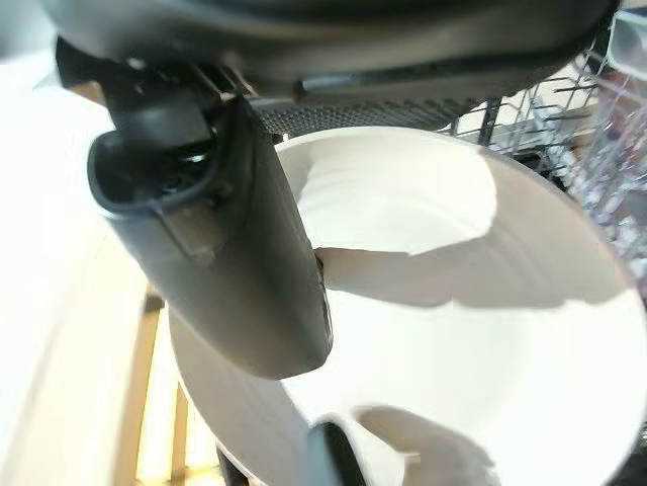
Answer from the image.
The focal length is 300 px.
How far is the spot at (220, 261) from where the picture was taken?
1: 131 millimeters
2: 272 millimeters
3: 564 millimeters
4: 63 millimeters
4: 63 millimeters
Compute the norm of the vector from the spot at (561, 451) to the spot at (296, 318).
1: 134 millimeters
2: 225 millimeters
1: 134 millimeters
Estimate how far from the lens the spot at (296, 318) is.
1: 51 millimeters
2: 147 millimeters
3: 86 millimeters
3: 86 millimeters
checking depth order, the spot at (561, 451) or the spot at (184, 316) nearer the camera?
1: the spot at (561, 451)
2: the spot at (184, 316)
2: the spot at (184, 316)
